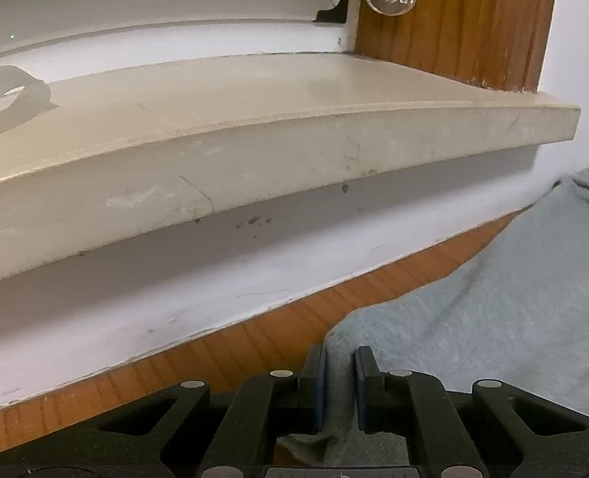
(1) Say the depth of the spot at pixel (353,153). In mm, please. Answer in JSON.
Solution: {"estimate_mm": 135}
(2) Now determine: the spot at pixel (563,150) or the spot at pixel (300,240), which is farther from the camera? Answer in JSON.
Solution: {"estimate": "spot at pixel (563,150)"}
(3) Let me know the depth of the spot at pixel (237,0). In mm, please. Answer in JSON.
Solution: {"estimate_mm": 212}
